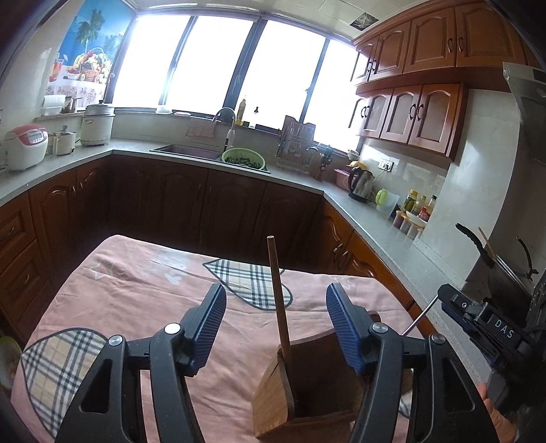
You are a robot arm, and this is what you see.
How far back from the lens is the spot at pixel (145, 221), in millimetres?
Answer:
1244 millimetres
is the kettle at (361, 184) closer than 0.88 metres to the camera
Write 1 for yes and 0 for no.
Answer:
0
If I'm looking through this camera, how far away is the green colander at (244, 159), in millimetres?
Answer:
1465 millimetres
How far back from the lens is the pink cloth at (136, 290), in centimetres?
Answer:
29.5 centimetres
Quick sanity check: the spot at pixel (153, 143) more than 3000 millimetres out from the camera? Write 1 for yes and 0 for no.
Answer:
0
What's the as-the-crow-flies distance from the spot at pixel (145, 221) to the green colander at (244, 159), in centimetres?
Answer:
82.5 centimetres
